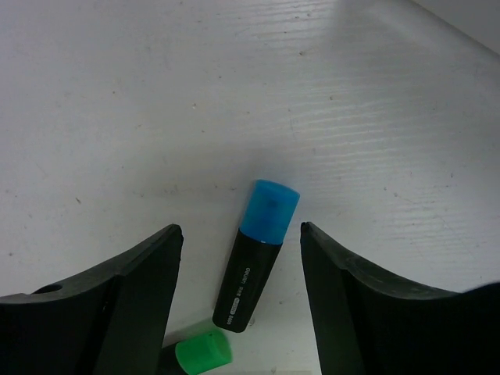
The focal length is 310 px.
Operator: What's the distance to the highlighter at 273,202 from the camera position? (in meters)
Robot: Depth: 0.167 meters.
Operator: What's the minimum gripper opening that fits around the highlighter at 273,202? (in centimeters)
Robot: My estimate is 2.6 centimeters.
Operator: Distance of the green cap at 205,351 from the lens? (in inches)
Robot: The green cap at 205,351 sits about 8.0 inches away.
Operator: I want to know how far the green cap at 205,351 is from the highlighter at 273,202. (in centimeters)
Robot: roughly 11.5 centimeters
